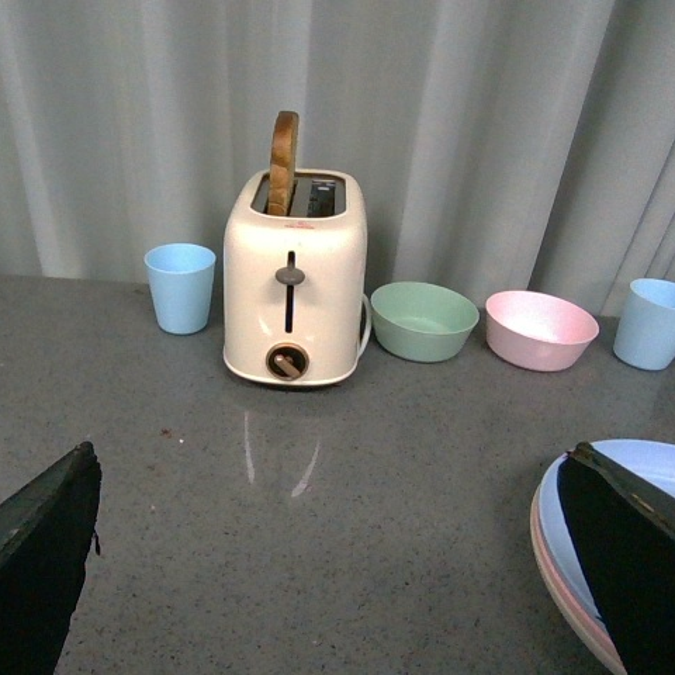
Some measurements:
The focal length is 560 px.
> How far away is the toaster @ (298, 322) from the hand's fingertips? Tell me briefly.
40.0 cm, roughly.
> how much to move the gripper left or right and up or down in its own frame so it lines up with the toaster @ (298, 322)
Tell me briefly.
Move the gripper 1.0 cm right and 16.2 cm down.
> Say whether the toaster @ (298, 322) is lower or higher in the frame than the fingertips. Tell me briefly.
The toaster @ (298, 322) is higher in the frame.
